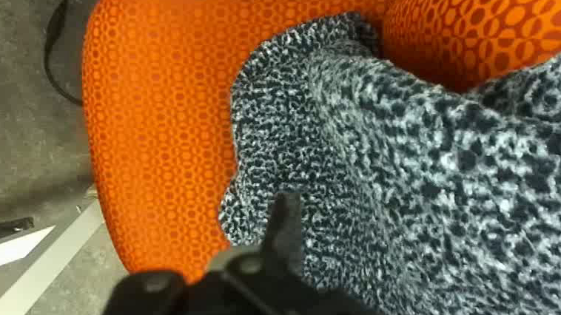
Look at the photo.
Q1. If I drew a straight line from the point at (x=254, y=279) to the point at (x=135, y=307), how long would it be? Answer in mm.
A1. roughly 23 millimetres

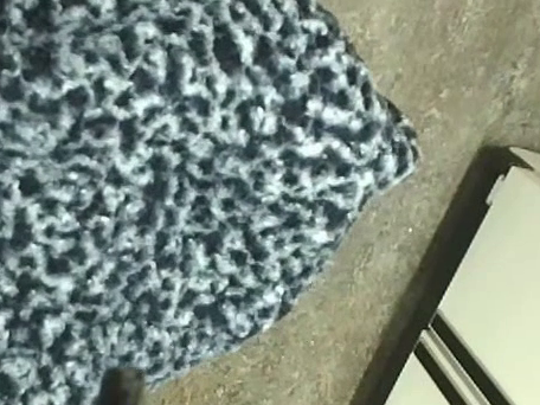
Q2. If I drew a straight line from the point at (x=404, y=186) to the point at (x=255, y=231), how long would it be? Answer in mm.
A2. roughly 1276 millimetres

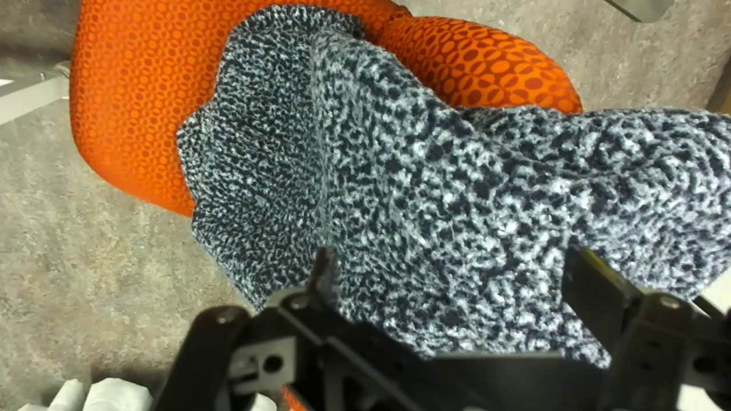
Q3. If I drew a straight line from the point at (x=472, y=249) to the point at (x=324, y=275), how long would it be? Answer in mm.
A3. roughly 141 millimetres

